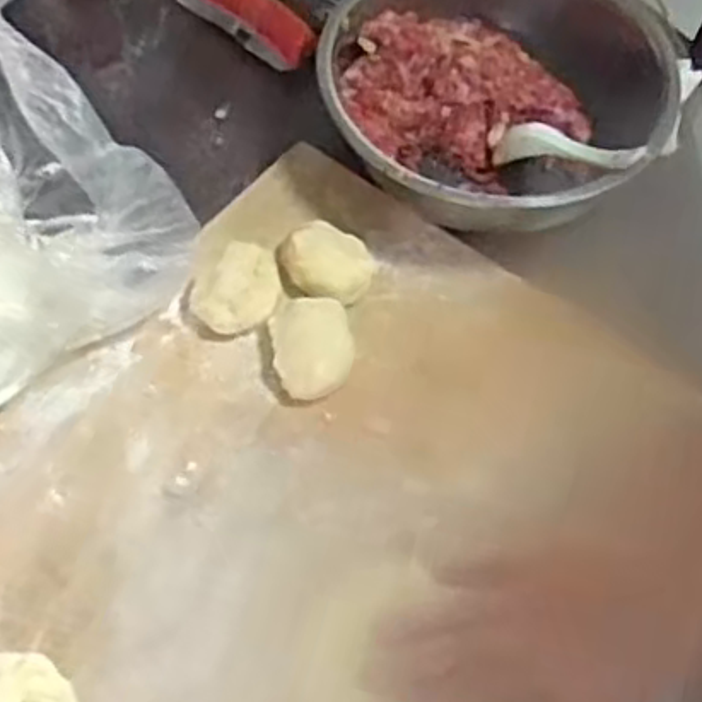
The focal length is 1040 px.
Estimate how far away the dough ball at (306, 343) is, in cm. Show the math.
Endpoints: (310, 297), (310, 402)
Actual size ≈ 5.9 cm
Size in pixels = 402 - 297 = 105 px
Distance from the camera = focal length × actual size / size in pixels = 1040 × 5.9 / 105 = 58.4 cm
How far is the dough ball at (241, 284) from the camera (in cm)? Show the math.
Endpoints: (233, 241), (233, 338)
Actual size ≈ 5.5 cm
Size in pixels = 338 - 241 = 97 px
Distance from the camera = focal length × actual size / size in pixels = 1040 × 5.5 / 97 = 59.0 cm
